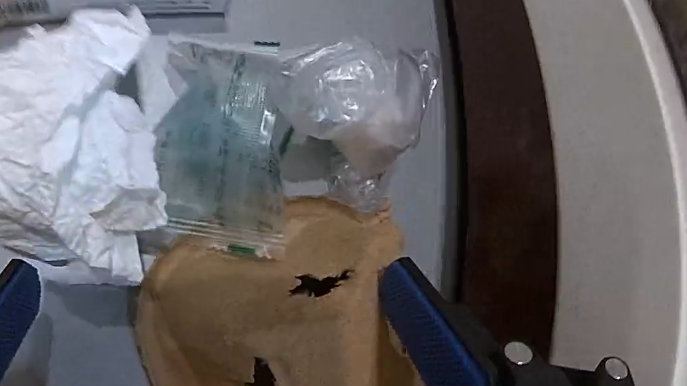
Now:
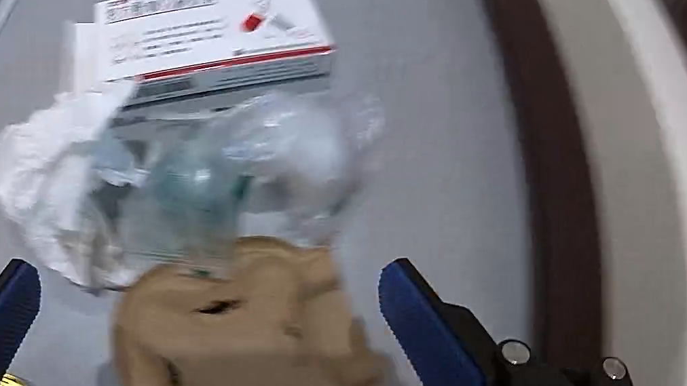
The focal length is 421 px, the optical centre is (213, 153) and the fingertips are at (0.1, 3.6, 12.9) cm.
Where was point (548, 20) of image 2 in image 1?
[525, 13]
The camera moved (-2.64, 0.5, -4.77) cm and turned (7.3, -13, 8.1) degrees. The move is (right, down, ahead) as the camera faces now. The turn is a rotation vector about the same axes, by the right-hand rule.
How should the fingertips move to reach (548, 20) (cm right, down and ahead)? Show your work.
In image 1: (525, 13)
Lens distortion: too large to triangulate
Depth by eye ≈ 15.2 cm
Right of the camera ≈ 16.9 cm
Down from the camera ≈ -6.7 cm
Offset = (right, down, depth) − fingertips = (16.9, -6.7, 15.2) − (0.1, 3.6, 12.9) = (16.8, -10.3, 2.3) cm
Would closing now pinch that exact spot? no
